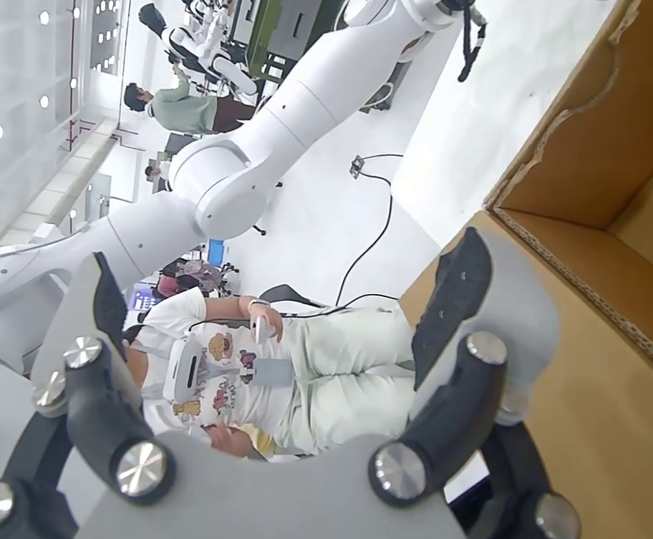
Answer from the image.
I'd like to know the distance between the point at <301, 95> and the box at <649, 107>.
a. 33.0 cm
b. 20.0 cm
a
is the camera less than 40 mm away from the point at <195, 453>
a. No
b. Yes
a
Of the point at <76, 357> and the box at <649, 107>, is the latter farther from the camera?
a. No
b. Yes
b
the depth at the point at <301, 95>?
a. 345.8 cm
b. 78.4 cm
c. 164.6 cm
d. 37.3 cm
d
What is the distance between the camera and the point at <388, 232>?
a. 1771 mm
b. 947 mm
a
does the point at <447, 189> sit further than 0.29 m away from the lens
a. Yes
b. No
a
